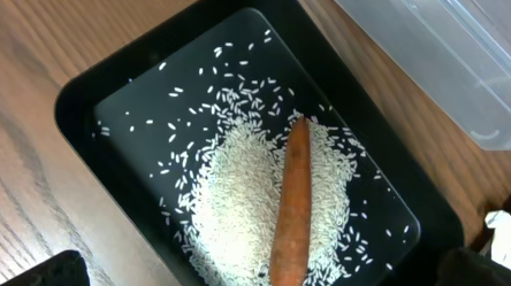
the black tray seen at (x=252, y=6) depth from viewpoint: 30.5 cm.
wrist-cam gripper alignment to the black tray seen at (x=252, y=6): 0.8 cm to the left, 3.4 cm up.
